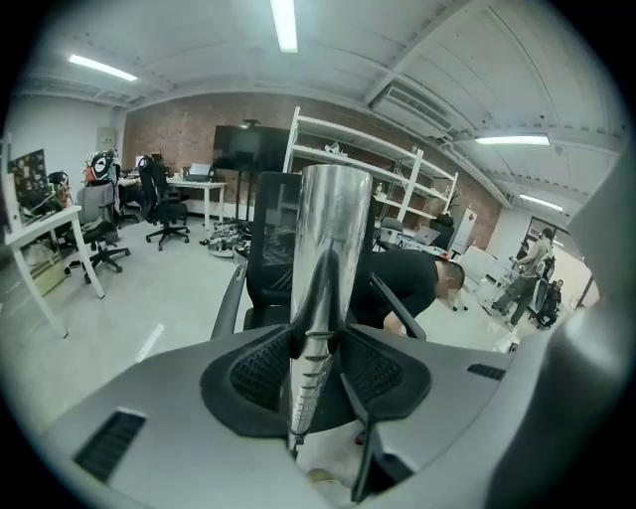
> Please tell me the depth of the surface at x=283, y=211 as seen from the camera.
1.7 feet
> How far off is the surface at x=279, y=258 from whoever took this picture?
1.7 feet
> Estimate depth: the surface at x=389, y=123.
7.6 feet
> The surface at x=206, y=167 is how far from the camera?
7.0 feet
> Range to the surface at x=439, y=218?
7.8 feet
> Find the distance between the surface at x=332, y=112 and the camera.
7.3 feet
